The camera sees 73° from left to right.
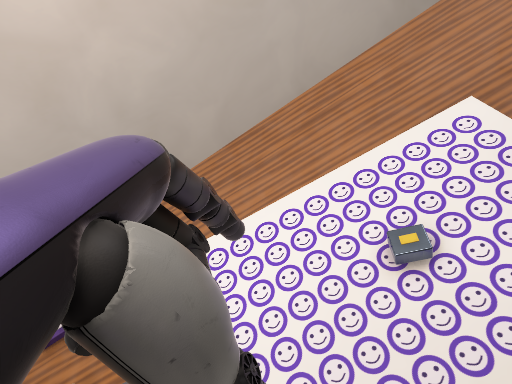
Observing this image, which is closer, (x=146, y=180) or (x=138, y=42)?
(x=146, y=180)

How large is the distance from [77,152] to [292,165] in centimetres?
76.2

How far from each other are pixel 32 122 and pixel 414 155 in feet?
4.93

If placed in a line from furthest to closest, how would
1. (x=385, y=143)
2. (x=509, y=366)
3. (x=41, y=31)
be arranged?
(x=41, y=31), (x=385, y=143), (x=509, y=366)

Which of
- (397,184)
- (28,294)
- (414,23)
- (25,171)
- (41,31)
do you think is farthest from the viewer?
(41,31)

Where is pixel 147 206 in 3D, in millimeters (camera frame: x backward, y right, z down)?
(-172, -54, 7)

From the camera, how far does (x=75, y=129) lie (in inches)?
61.32

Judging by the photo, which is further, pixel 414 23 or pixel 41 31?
pixel 41 31

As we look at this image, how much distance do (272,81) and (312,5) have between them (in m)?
0.38

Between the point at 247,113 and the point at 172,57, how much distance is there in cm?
47.5

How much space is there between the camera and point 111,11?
1.32 meters

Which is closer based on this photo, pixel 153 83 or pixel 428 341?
pixel 428 341

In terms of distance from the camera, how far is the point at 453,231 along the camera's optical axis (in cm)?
59.0

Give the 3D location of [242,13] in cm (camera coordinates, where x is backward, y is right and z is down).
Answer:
(-148.4, -5.8, -76.3)

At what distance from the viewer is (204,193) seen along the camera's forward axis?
26.8 cm

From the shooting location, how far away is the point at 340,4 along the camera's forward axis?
5.269 feet

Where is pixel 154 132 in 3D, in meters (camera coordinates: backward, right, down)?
(-1.699, -0.497, -0.291)

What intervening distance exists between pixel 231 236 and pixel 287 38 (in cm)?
150.3

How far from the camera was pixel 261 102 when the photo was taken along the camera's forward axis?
1797 mm

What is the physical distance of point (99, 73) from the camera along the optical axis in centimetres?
144.2

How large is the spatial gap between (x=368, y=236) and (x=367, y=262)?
0.173 feet

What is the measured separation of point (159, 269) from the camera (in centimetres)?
12.5

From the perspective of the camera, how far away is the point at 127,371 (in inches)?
4.96
